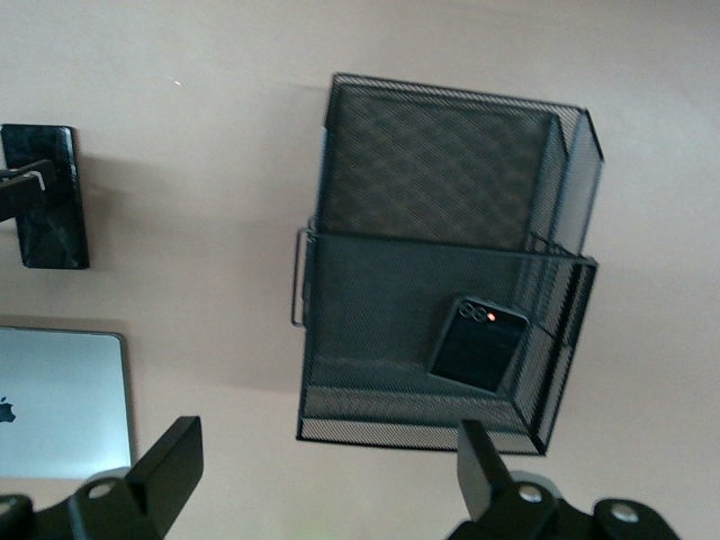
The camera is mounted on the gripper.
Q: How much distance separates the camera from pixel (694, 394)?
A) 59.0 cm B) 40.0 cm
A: A
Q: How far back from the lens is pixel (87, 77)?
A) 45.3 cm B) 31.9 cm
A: A
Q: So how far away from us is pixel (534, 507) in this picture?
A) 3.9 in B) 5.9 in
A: A
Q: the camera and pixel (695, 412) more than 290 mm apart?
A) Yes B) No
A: A
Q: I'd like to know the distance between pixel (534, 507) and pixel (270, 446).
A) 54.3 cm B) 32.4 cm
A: A
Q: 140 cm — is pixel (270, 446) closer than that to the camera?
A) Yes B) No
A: A
